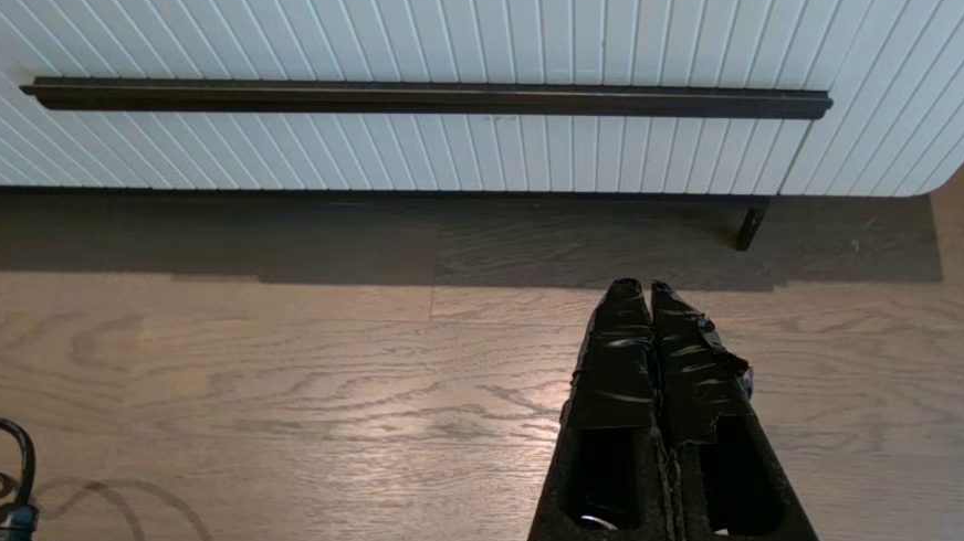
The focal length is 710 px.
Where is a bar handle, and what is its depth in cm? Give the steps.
Pixel: (429, 98)
Edge pixels: (24, 93), (831, 105)
Apparent size = sqrt((831 - 24)^2 + (105 - 93)^2) = 807 px
Actual size ≈ 59.8 cm
Depth = focal length * actual size / apparent size = 710 * 59.8 / 807 = 52.6 cm
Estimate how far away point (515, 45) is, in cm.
48.9
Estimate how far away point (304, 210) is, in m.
0.802
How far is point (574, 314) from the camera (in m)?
0.752
